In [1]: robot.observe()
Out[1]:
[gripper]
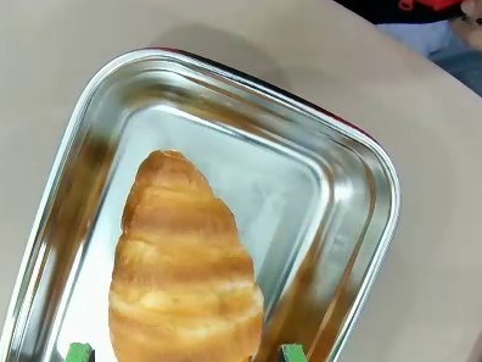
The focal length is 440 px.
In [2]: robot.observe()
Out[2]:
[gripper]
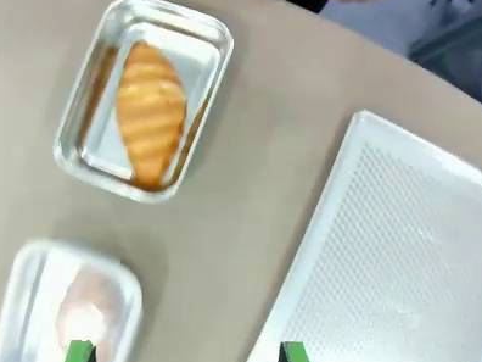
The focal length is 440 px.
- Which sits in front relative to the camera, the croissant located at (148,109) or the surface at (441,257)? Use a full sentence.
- Comparing the croissant located at (148,109) and the surface at (441,257), the smaller distance from the camera belongs to the croissant located at (148,109).
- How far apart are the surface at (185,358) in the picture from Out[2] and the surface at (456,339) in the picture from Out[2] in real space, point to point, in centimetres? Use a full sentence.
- The distance separating the surface at (185,358) in the picture from Out[2] and the surface at (456,339) in the picture from Out[2] is roughly 33.0 cm.
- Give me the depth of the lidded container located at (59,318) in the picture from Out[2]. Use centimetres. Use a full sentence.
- The lidded container located at (59,318) in the picture from Out[2] sits 42.4 cm from the camera.
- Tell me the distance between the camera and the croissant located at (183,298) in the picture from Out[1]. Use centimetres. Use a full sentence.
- The distance from the camera to the croissant located at (183,298) in the picture from Out[1] is 16.5 cm.
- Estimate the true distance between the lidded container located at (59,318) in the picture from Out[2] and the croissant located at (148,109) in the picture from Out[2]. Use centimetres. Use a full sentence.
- The distance separating the lidded container located at (59,318) in the picture from Out[2] and the croissant located at (148,109) in the picture from Out[2] is roughly 24.0 cm.
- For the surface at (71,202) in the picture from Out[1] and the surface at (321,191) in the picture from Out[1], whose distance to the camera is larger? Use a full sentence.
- Between the surface at (71,202) in the picture from Out[1] and the surface at (321,191) in the picture from Out[1], the more distant from the lens is the surface at (321,191) in the picture from Out[1].
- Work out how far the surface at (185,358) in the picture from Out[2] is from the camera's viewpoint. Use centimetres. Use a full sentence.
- From where the picture was taken, the surface at (185,358) in the picture from Out[2] is about 45.2 cm away.
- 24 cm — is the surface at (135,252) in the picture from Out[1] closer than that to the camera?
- Yes.
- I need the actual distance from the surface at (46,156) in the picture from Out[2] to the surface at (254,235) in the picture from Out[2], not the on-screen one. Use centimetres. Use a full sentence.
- The actual distance between the surface at (46,156) in the picture from Out[2] and the surface at (254,235) in the picture from Out[2] is close to 23.7 cm.
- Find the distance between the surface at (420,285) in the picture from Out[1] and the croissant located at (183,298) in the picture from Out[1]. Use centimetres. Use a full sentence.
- Between the surface at (420,285) in the picture from Out[1] and the croissant located at (183,298) in the picture from Out[1], the distance is 14.3 cm.
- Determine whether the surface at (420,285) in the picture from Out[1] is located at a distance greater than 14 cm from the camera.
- Yes.
